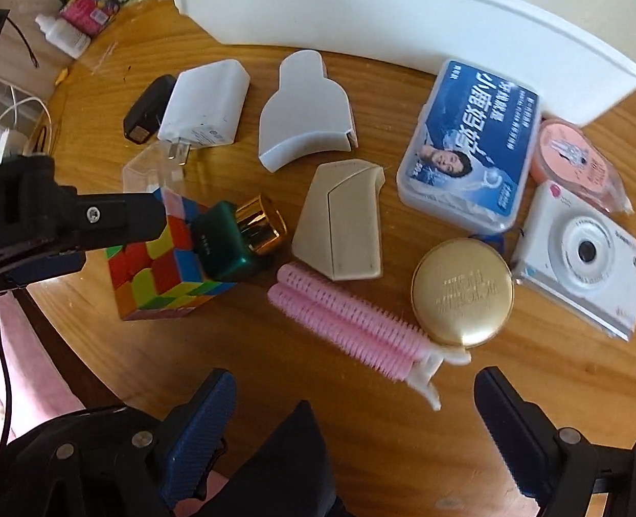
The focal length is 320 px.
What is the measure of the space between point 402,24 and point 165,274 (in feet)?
0.58

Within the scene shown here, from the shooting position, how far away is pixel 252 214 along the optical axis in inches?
6.07

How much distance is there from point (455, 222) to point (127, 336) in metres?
0.25

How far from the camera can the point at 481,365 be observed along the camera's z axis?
0.482ft

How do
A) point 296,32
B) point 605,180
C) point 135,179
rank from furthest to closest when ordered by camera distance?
point 135,179 → point 296,32 → point 605,180

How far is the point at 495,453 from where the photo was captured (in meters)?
0.14

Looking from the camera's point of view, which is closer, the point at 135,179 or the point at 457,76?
the point at 457,76

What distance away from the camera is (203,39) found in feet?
0.77

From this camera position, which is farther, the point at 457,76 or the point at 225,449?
the point at 225,449

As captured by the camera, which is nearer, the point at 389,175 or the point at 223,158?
the point at 389,175

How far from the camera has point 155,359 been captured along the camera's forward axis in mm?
203

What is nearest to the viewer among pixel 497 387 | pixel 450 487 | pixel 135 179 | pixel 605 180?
pixel 497 387

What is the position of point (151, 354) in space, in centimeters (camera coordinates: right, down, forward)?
(-12.7, 6.8, 20.5)

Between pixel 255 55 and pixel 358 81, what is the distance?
0.302 feet

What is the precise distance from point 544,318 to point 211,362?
0.670 feet

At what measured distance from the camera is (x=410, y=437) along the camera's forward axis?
6.00 inches

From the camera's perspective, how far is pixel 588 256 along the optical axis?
117mm

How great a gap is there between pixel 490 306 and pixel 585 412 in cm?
10.6

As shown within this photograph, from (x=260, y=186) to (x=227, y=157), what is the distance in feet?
0.12

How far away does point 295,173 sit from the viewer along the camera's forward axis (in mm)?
188

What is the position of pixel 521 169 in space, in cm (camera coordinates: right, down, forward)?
(9.4, -4.4, 12.2)

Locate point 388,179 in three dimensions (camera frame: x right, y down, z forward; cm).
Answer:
(3.9, -4.5, 17.2)

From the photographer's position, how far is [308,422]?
0.16 metres
